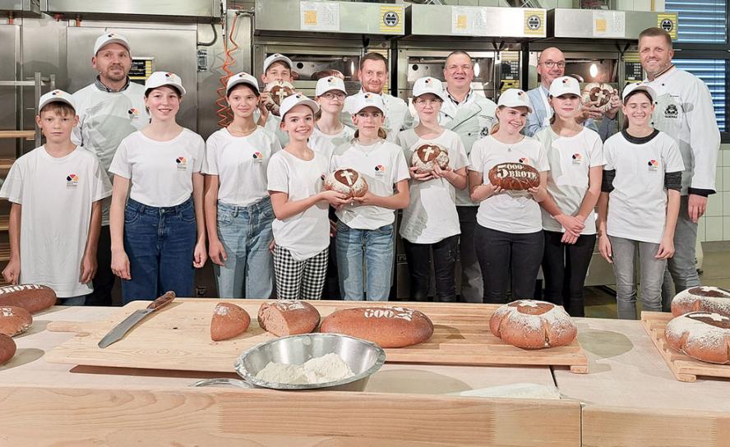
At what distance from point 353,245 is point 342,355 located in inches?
68.1

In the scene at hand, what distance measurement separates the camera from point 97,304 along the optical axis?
3439mm

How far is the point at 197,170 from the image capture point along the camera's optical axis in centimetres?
309

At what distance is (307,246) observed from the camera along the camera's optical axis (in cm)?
298

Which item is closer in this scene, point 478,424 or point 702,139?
point 478,424

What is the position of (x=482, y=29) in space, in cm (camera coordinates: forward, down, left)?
(494, -153, -92)

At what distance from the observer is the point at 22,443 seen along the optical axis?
1.21 meters

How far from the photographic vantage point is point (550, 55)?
156 inches

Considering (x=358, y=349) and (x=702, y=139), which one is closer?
(x=358, y=349)

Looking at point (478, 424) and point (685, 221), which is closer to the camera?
point (478, 424)

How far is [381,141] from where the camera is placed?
10.4 feet

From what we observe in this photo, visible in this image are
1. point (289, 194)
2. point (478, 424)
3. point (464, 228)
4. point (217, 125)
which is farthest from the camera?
point (217, 125)

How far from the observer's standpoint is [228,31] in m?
4.68

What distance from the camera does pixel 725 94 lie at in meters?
6.72

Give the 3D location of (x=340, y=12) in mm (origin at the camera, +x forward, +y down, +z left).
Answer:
(4703, -1582, 182)

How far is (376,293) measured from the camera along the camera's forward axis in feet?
10.1

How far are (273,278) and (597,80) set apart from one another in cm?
360

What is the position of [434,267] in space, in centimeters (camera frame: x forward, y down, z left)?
(338, 24, -37)

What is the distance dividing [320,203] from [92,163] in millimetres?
1132

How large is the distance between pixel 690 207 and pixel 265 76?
98.6 inches

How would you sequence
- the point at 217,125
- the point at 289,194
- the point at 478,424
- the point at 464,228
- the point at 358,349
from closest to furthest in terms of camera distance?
the point at 478,424, the point at 358,349, the point at 289,194, the point at 464,228, the point at 217,125

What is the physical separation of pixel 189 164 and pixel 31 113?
6.99ft

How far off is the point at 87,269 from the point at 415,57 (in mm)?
3130
